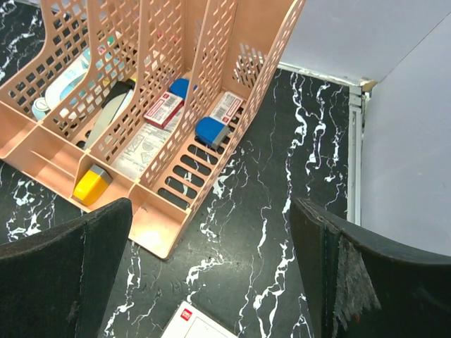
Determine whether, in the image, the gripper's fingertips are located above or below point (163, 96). Below
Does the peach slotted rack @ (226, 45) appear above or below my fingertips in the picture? Above
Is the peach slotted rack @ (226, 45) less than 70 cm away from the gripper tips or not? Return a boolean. True
